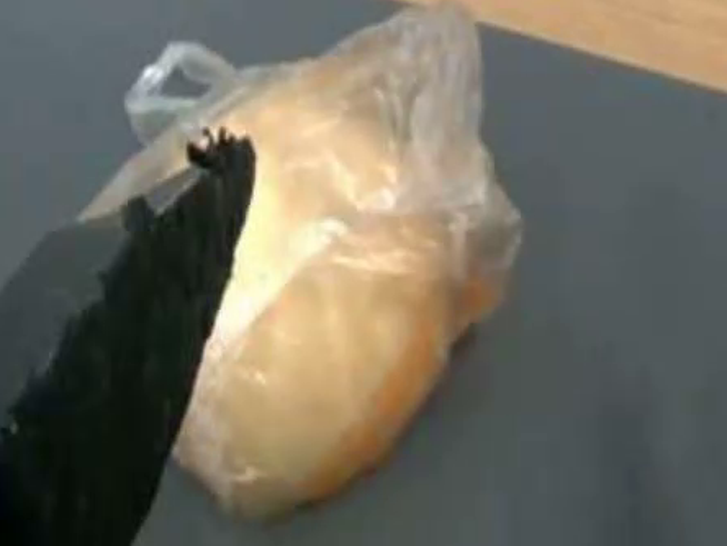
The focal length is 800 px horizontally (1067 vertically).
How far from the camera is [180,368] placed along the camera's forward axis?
108 mm

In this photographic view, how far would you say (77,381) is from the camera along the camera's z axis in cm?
8.8

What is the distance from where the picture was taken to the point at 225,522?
0.197 m

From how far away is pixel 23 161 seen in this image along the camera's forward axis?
0.275 m

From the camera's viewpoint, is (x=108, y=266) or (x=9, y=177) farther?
(x=9, y=177)

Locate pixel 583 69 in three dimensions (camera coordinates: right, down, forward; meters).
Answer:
(0.077, -0.053, 0.269)

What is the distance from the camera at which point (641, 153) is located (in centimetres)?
24.3

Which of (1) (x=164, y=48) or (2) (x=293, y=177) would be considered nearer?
(2) (x=293, y=177)

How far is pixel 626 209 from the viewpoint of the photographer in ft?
0.759

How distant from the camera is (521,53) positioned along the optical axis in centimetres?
27.6

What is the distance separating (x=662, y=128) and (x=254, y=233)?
5.69 inches

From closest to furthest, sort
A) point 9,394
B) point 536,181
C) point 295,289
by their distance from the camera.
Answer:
point 9,394, point 295,289, point 536,181

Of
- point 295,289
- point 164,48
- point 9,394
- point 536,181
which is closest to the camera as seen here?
point 9,394

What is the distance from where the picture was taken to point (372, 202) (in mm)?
174

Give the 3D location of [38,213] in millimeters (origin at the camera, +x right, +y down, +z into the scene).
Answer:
(-95, -14, 260)

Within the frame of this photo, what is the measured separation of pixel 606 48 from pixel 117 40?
178 mm

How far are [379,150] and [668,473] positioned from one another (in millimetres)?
90

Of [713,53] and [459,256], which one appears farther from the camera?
[713,53]

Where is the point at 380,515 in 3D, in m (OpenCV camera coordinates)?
(0.005, 0.042, 0.192)

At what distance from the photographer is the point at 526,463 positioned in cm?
19.3

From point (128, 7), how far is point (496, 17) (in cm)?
13.9

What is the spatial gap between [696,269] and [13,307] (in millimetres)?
179
